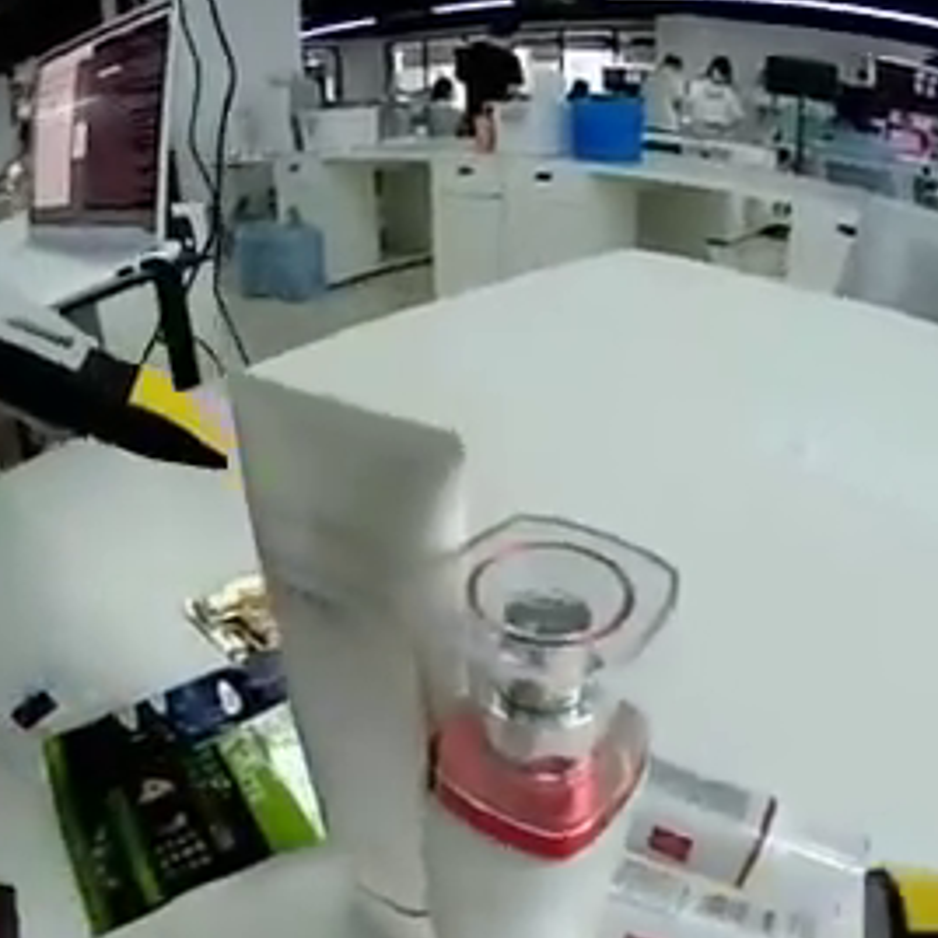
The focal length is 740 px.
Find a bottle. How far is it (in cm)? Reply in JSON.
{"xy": [558, 603], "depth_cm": 12.0}
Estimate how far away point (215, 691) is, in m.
0.327
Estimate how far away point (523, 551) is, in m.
0.127
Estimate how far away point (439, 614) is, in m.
0.136
